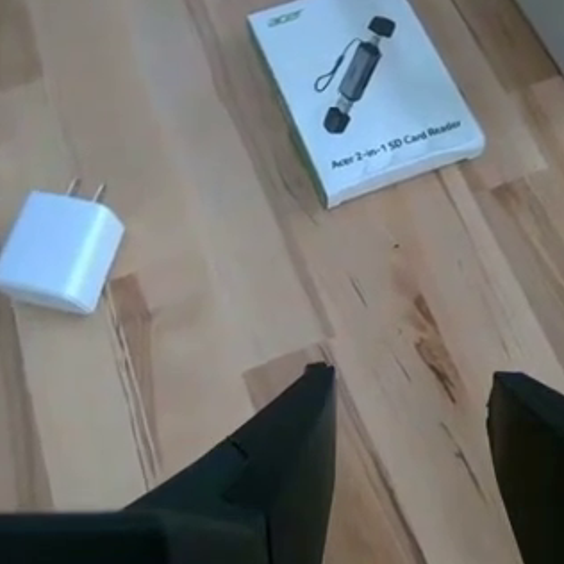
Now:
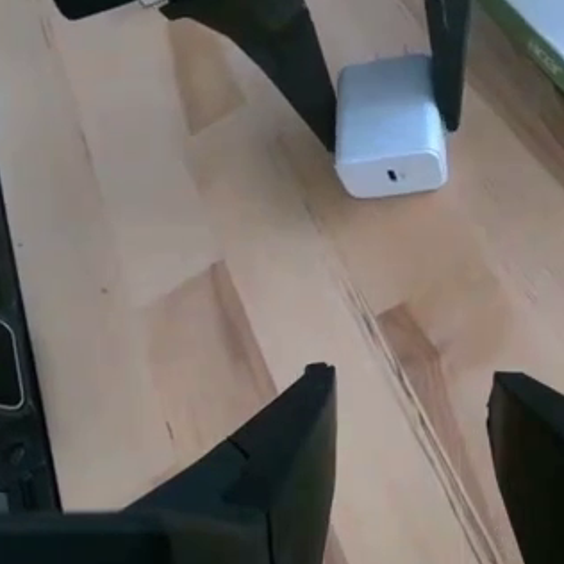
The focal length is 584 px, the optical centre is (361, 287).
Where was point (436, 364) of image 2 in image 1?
[147, 325]
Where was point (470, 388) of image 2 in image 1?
[169, 345]
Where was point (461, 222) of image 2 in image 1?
[193, 220]
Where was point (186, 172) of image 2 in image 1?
out of view
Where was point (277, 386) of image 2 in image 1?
[17, 323]
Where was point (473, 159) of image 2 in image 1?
[215, 173]
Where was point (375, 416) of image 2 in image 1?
[91, 356]
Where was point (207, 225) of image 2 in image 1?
out of view
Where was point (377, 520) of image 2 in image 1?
[75, 433]
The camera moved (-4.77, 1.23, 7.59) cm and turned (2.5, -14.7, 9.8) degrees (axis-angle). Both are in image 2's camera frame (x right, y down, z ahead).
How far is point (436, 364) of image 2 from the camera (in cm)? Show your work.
Same point in image 1: (147, 325)
Lens distortion: small
With the camera's turn undone = (147, 325) rotated by (-2.5, 14.7, -9.8) degrees = (315, 370)
Shift in x = 315 - 436 = -121 px
Pixels from centre = 315 - 361 = -46 px
Depth = (focal length * move right - pixels from centre * move ahead) / shift = (584 * (-4.77) - (-46) * 7.59) / (-121) = (-2785.68 - (-349.14)) / (-121) = -2436.54 / (-121) = 20.1 cm
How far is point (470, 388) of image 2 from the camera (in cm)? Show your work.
Same point in image 1: (169, 345)
Lens distortion: small
With the camera's turn undone = (169, 345) rotated by (-2.5, 14.7, -9.8) degrees = (338, 386)
Shift in x = 338 - 470 = -132 px
Pixels from centre = 338 - 361 = -23 px
Depth = (focal length * move right - pixels from centre * move ahead) / shift = (584 * (-4.77) - (-23) * 7.59) / (-132) = (-2785.68 - (-174.57)) / (-132) = -2611.11 / (-132) = 19.8 cm
